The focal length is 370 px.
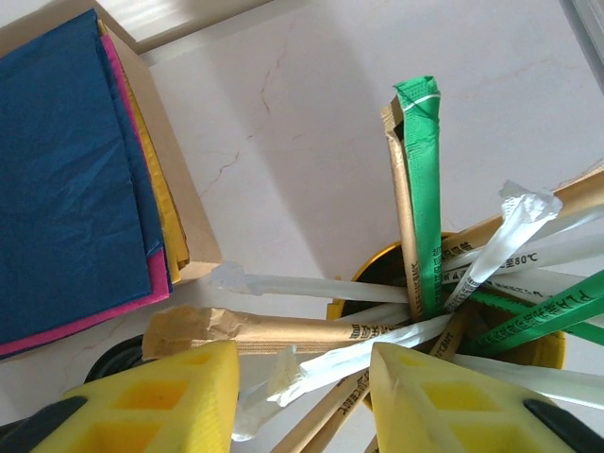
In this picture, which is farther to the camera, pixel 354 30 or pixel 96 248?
pixel 354 30

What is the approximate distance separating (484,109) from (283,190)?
16.9 cm

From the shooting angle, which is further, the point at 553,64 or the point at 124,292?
the point at 553,64

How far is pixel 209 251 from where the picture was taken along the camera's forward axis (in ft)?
0.93

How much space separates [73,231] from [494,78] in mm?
333

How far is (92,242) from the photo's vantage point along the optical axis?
9.89 inches

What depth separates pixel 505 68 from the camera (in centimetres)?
28.7

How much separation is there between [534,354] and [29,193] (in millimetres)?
326

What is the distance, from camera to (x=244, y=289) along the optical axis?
0.12m

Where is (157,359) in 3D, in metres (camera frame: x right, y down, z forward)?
(-0.035, 0.032, 0.090)

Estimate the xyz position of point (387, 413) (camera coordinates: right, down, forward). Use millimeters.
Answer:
(18, 40, 78)

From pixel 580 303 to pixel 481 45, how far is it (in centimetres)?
24.6

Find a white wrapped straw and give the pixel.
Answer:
[368,355]

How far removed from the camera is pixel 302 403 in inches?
10.93

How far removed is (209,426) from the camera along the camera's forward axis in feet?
0.22

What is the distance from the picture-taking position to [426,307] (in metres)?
0.19

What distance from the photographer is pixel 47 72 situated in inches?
10.78

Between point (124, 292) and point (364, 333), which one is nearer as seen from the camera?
point (364, 333)
